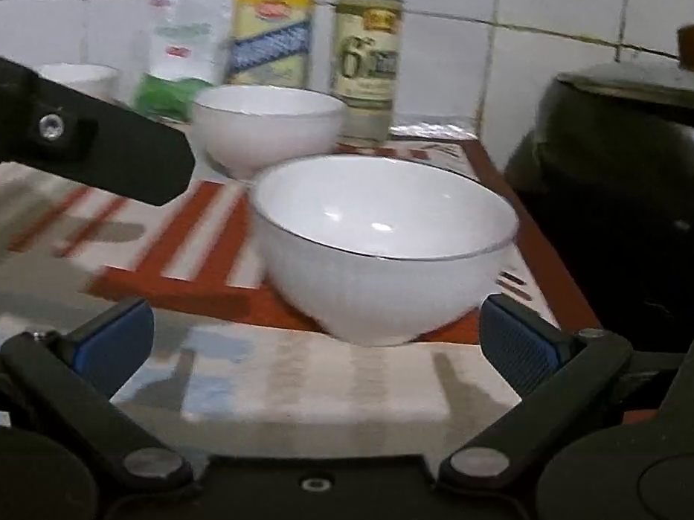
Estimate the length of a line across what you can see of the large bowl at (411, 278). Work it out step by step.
Physical size ≈ 9.9 cm
Edge pixels: (254, 234), (501, 269)
Apparent size = √((501 − 254)² + (269 − 234)²) = 249 px
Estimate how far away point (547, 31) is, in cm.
54.7
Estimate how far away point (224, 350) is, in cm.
22.3
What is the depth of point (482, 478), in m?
0.054
